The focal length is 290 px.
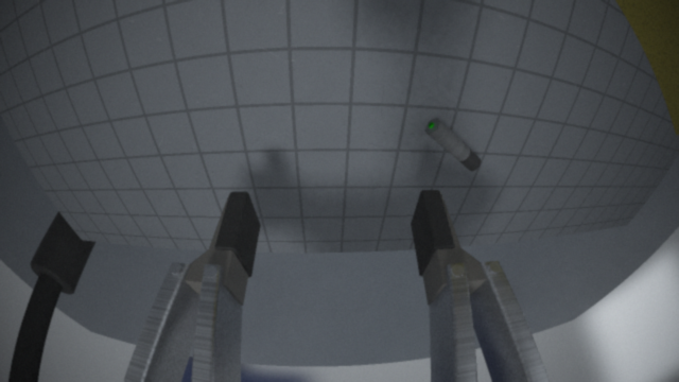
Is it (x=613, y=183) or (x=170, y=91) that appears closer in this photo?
(x=170, y=91)

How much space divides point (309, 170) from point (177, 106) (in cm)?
8.6

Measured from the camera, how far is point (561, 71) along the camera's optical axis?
12.3 centimetres

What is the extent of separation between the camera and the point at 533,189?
0.193 meters

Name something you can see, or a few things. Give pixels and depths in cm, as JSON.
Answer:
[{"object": "battery", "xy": [452, 144], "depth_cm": 14.9}]

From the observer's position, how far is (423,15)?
0.358 feet

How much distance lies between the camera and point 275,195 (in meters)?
0.186

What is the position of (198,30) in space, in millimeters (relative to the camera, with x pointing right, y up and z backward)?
(-65, 74, -108)

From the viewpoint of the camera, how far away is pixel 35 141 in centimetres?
13.2

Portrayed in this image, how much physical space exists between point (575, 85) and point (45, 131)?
366 mm

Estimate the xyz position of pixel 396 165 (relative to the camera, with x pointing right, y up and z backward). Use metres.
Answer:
(0.034, 0.016, -0.172)

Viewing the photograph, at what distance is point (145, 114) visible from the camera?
13.5 cm

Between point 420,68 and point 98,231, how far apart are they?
0.306m

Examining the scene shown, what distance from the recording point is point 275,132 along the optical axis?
0.497 feet

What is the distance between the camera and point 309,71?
128 mm

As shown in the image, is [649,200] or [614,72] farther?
[649,200]

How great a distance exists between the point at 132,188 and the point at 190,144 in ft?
0.240

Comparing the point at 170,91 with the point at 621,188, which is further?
the point at 621,188
